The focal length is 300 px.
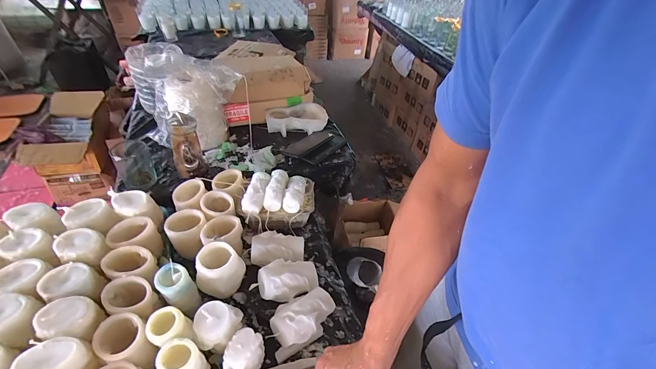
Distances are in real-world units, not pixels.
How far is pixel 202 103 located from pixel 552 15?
0.704 m

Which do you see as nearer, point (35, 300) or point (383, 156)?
point (35, 300)

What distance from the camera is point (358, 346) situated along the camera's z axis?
417 mm

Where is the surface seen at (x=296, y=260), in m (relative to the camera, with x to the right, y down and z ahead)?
(-0.062, 0.152, 0.600)

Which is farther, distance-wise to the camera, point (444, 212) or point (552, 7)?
point (444, 212)

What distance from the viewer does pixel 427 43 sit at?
180.7cm

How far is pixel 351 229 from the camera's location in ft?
4.822

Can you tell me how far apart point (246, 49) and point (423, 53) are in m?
1.116

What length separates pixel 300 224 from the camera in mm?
707

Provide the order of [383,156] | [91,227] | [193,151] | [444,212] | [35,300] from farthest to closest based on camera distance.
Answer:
[383,156], [193,151], [91,227], [35,300], [444,212]

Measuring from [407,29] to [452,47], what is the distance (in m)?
0.427

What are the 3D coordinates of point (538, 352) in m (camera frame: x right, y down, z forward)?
(0.171, 0.136, 0.244)

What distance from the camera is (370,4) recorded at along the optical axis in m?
2.370

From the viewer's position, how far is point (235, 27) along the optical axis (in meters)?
1.476

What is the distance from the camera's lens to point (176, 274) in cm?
49.4

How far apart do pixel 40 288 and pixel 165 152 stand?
1.327 ft

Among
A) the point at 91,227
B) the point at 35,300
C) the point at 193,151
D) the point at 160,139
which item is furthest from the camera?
the point at 160,139

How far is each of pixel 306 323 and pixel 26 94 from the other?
8.761ft

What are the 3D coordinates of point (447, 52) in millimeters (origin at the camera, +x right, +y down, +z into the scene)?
(653, -718, 1645)

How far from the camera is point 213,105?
743 mm

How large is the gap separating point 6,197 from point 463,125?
6.883ft

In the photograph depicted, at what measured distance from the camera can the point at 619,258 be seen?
0.574 ft

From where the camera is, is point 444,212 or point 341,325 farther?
point 341,325
